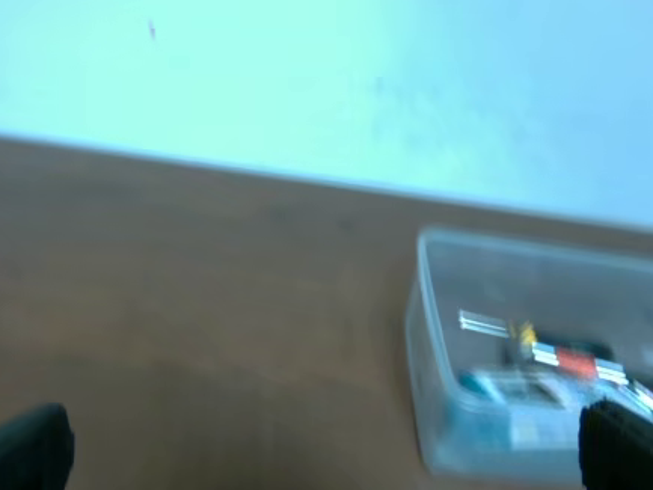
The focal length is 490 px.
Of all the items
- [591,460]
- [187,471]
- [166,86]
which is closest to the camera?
[591,460]

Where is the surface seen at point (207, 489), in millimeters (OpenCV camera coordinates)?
(-78, 161, 321)

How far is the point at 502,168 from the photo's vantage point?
0.664 metres

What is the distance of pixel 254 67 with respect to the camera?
0.592 m

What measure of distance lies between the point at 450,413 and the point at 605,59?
49.9 cm

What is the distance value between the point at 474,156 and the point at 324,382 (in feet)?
1.291

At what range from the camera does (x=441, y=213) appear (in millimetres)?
668

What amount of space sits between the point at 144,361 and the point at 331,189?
14.28 inches

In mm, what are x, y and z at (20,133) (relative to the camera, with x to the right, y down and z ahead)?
(-406, -148, 658)

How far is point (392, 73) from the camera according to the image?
591mm

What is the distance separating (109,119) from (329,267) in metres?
0.357

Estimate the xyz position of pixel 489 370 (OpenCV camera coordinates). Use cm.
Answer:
(14.9, 11.5, 44.2)

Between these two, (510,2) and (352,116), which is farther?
(352,116)

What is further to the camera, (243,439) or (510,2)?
(510,2)

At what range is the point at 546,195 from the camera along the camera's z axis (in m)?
0.690

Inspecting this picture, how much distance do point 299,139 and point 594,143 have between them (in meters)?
0.393

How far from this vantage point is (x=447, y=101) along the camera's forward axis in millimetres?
610

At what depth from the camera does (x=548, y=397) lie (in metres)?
0.377

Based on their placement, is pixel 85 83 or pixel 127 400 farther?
pixel 85 83

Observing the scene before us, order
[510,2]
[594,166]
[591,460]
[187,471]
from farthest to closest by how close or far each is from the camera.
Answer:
[594,166]
[510,2]
[187,471]
[591,460]

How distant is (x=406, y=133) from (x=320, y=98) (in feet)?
0.392

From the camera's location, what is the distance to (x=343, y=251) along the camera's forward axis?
0.563 metres

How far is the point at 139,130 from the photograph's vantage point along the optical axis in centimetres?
64.8
